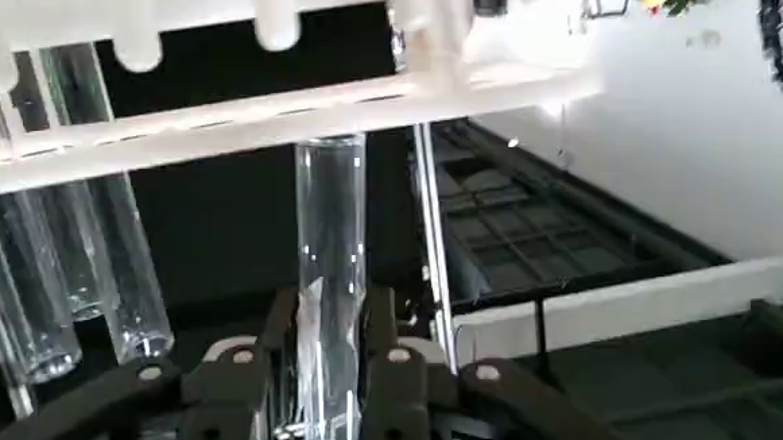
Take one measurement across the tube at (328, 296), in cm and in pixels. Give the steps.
Actual size ≈ 1.8 cm
Endpoints: (299, 296), (364, 296)
Size in pixels = 364 - 299 = 65 px
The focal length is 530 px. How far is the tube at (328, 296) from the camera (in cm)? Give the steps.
Distance = focal length × actual size / size in pixels = 530 × 1.8 / 65 = 14.7 cm
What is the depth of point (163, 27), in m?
0.144
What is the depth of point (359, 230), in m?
0.142
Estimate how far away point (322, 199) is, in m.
0.138
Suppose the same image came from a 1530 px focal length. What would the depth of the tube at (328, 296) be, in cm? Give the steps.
Distance = focal length × actual size / size in pixels = 1530 × 1.8 / 65 = 42.4 cm
